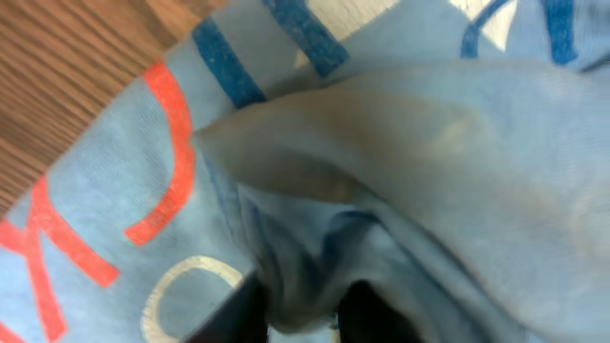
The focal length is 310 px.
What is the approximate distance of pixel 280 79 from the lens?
0.283 feet

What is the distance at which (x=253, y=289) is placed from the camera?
0.076 metres

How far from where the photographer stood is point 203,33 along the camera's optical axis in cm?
8.5

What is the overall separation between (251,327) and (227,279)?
4.0 cm

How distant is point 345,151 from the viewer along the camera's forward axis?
8.3 centimetres

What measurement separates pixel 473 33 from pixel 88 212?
0.396 ft

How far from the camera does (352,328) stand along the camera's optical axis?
6.5cm

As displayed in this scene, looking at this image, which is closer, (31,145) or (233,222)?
(233,222)

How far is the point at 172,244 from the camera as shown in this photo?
9.8 cm

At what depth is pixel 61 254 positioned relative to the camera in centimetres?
9.2

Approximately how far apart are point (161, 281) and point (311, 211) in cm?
5.6

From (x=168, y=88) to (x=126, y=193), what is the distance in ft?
0.109

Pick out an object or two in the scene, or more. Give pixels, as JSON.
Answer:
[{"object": "blue cloth", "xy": [457, 143]}]

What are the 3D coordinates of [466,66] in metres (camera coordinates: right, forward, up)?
(0.044, 0.083, 0.028)

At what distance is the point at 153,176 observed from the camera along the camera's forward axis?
91 millimetres

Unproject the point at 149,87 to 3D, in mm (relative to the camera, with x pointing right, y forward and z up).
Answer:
(-44, 88, 24)
